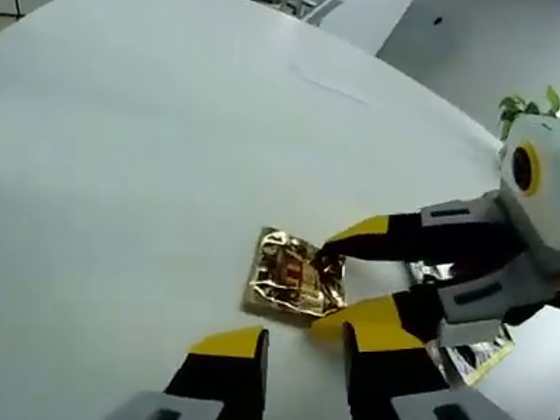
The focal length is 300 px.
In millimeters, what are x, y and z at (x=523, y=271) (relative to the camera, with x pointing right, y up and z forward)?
(123, -35, 115)

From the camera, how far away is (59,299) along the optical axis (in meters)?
0.113

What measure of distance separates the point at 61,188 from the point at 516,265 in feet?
0.854

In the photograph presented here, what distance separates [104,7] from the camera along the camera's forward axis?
337 mm

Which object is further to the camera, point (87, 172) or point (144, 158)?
point (144, 158)

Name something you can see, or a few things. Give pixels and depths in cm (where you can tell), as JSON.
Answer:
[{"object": "plant", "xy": [527, 108]}, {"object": "white table", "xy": [103, 158], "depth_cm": 17.9}, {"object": "crumpled gold foil packet", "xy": [291, 275], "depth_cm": 18.2}]

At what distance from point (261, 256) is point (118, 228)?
87mm

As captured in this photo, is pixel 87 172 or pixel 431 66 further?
pixel 431 66

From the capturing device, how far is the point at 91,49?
25.3cm

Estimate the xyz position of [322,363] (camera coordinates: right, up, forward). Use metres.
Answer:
(0.022, -0.087, 0.154)

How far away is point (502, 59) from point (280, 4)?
8.068ft

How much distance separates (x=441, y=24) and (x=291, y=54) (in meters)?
3.234

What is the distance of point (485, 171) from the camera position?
63.0 centimetres

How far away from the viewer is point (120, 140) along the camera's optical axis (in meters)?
0.197

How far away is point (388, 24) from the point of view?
2.552 m

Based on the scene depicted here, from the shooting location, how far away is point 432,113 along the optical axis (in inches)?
30.43

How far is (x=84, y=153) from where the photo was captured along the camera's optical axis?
0.569 ft

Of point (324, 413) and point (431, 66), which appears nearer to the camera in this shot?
point (324, 413)
